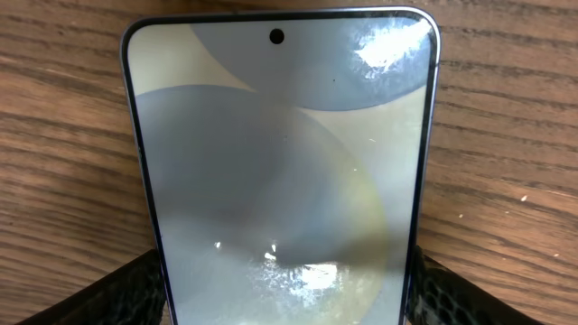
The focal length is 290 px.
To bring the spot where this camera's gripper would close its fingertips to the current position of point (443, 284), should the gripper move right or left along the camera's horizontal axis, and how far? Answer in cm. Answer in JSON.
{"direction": "right", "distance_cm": 4.0}

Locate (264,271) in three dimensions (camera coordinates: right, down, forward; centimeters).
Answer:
(-0.8, 3.2, 8.7)

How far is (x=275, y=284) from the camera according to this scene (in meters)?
0.089

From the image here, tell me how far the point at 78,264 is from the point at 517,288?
15.0 cm

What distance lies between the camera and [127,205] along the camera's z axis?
0.295 ft

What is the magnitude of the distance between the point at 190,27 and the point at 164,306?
3.56 inches

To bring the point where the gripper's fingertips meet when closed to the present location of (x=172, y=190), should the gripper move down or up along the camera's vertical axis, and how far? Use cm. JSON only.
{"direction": "up", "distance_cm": 2.6}

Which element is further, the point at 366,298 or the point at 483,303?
the point at 366,298

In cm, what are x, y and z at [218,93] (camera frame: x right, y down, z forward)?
(-1.7, -1.6, 6.9)

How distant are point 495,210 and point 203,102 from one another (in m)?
0.092

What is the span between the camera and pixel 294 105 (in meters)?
0.069

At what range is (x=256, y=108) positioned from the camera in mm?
69

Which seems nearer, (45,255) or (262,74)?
(262,74)

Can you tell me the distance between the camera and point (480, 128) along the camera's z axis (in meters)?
0.082

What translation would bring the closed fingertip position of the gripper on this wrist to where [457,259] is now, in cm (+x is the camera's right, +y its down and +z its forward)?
(5.6, -0.2, 0.1)

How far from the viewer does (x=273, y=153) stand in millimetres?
73

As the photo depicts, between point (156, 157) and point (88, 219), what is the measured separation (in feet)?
0.126

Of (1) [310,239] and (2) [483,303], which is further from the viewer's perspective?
(1) [310,239]

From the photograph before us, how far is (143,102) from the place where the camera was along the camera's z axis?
71 millimetres

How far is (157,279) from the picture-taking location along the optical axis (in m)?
0.089

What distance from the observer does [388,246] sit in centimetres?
8.2

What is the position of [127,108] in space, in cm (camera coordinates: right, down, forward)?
(-4.5, -1.5, 8.1)

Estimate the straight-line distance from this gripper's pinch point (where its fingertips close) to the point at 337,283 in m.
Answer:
0.017

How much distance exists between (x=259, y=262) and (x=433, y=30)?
74 millimetres

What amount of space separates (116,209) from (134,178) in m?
0.013
